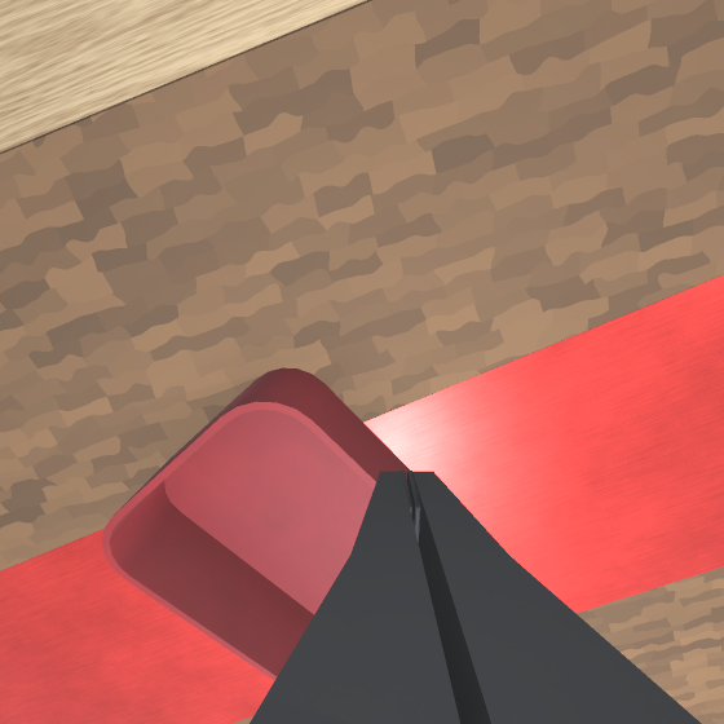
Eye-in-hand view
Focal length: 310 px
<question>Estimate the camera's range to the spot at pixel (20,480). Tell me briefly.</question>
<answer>19.0 cm or so.</answer>
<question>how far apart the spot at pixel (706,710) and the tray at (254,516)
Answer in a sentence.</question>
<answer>The distance is about 41.0 cm.</answer>
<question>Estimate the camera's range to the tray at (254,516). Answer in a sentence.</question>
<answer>It's roughly 19.6 cm from the lens.</answer>
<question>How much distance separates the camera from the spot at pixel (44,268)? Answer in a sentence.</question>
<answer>Its depth is about 15.7 cm.</answer>
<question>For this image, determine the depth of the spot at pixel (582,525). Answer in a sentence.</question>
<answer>That's 20.6 cm.</answer>
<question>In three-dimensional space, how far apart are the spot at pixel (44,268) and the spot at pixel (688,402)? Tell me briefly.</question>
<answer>Somewhere around 35.7 cm.</answer>
